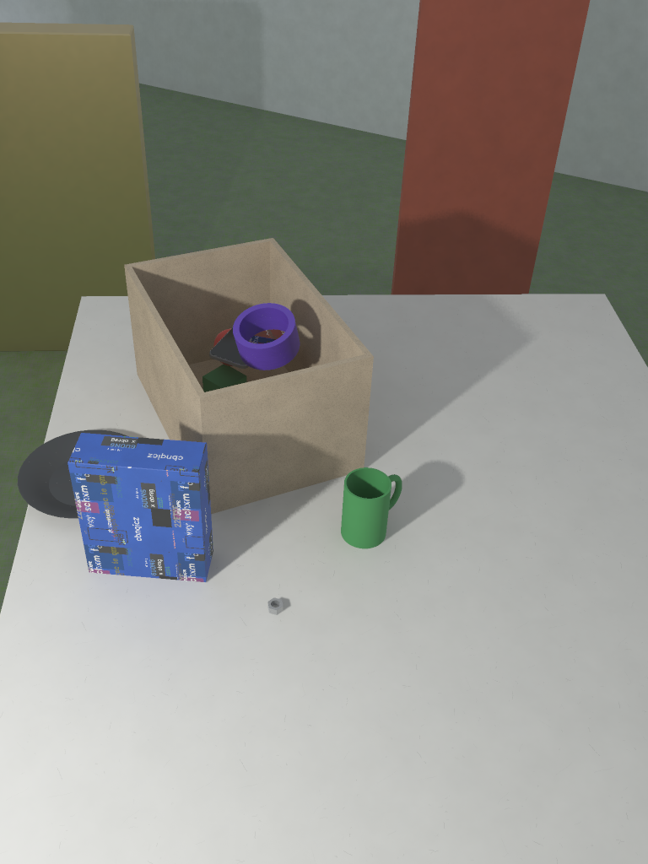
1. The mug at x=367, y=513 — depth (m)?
1.26 metres.
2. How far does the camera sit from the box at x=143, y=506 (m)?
1.16 metres.
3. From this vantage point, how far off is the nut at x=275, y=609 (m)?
1.20 metres.
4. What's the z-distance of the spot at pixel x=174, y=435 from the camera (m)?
1.43 metres.
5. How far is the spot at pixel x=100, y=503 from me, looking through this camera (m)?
1.16 metres.
